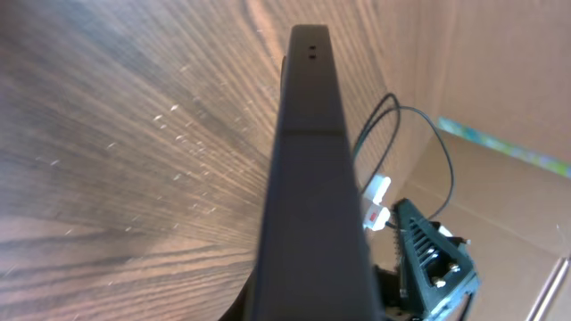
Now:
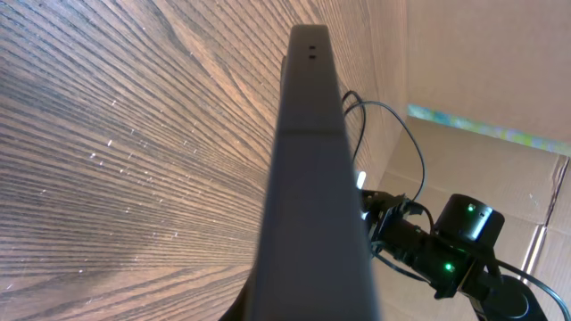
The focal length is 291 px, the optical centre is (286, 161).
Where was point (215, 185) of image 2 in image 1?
[255, 167]
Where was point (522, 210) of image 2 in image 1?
[546, 240]
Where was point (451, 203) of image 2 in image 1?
moved
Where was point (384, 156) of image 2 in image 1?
[408, 165]
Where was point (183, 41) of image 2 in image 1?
[253, 18]
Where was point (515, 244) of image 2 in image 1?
[533, 274]
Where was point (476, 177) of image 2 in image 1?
[501, 200]
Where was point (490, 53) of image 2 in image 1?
[538, 72]
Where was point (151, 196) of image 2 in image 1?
[198, 167]
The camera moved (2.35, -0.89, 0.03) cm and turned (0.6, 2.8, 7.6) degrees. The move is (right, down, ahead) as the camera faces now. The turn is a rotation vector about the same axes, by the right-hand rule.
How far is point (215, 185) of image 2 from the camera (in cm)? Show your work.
Match in image 1: (255, 167)
Lens distortion: small
Corrected for the turn = (255, 167) rotated by (-0.6, -2.8, -7.6) degrees = (242, 175)
Parallax in x = 242 - 215 = 27 px
Pixels from centre = 242 - 286 = -44 px
Depth = (focal length * move right - pixels from centre * move ahead) / parallax = (291 * 2.35 - (-44) * 0.03) / 27 = (683.85 - (-1.32)) / 27 = 685.17 / 27 = 25.4 cm
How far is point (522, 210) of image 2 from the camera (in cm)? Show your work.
Match in image 1: (546, 240)
Lens distortion: small
Corrected for the turn = (546, 240) rotated by (-0.6, -2.8, -7.6) degrees = (530, 207)
Parallax in x = 530 - 522 = 8 px, too small to triangulate
Estimated depth: about 80.7 cm
